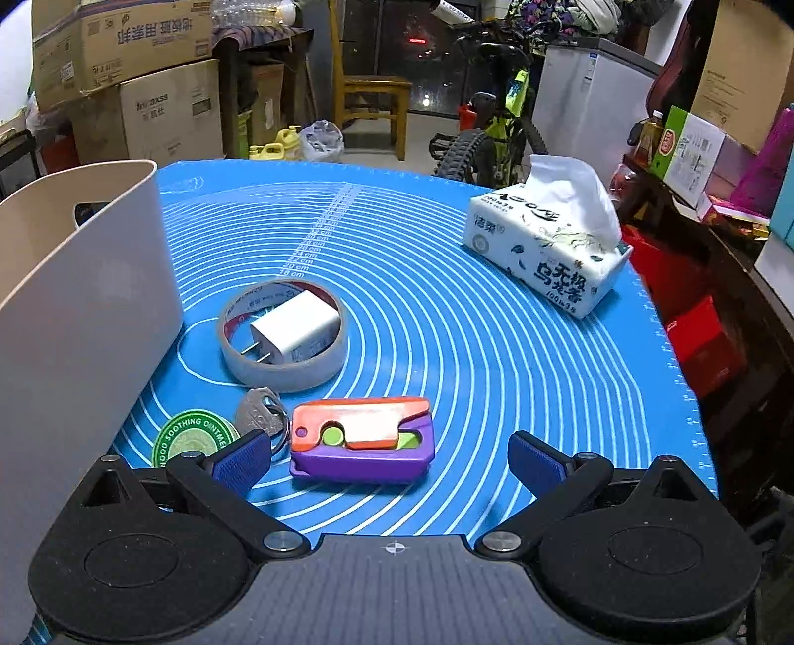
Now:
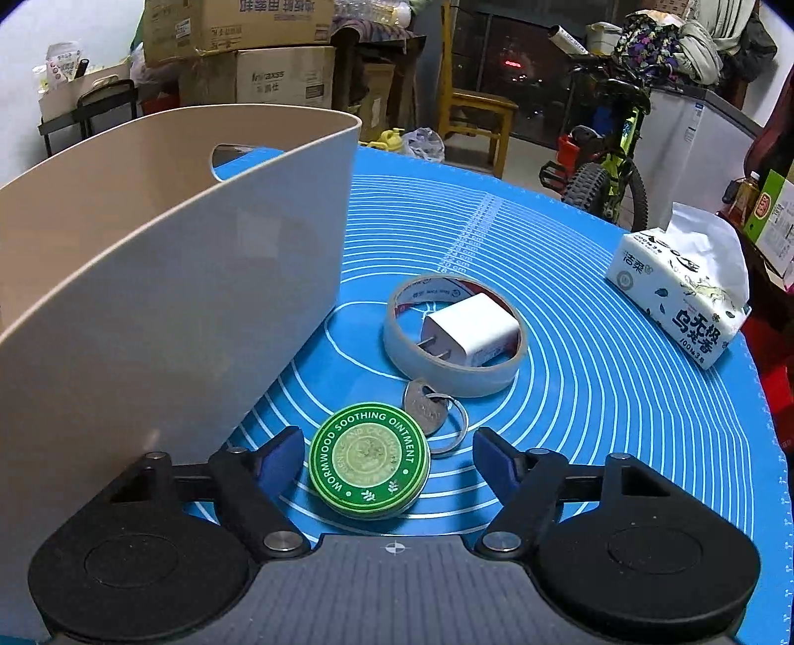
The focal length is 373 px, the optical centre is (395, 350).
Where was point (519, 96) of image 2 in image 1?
[421, 72]
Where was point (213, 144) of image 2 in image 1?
[73, 204]
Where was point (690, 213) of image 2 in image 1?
[551, 162]
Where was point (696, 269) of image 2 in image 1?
[555, 218]
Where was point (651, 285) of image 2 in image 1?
[506, 243]
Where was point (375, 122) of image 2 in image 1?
[270, 123]
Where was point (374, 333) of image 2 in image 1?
[216, 346]
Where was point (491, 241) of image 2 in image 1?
[340, 233]
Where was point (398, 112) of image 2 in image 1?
[293, 110]
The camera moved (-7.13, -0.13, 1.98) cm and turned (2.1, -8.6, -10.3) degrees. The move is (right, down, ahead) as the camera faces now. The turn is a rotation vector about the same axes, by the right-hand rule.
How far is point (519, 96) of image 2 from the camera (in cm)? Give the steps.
In image 1: (421, 72)
Lens distortion: too large to triangulate
Depth by eye ≈ 237.4 cm
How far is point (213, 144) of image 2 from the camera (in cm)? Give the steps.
In image 1: (73, 204)
Lens distortion: too large to triangulate
Depth by eye ≈ 21.7 cm
